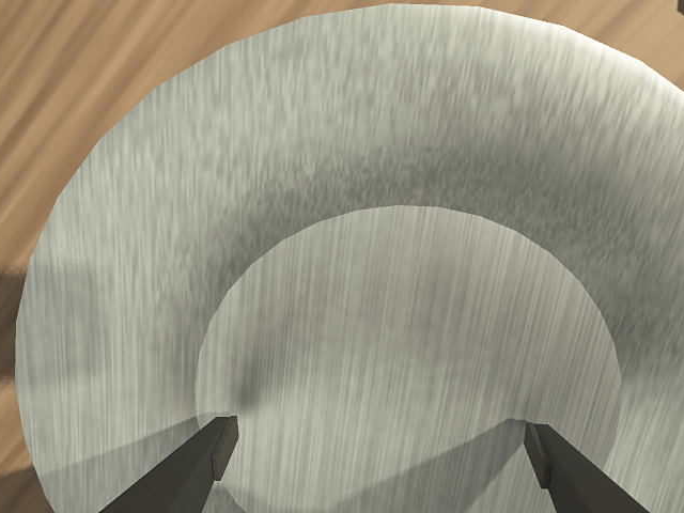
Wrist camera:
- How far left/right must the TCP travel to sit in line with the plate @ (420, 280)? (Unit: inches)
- Right 0.4in
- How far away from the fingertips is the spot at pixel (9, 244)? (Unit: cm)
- 12.1cm
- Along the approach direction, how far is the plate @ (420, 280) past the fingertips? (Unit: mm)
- 7mm
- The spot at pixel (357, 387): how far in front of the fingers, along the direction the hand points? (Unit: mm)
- 6mm
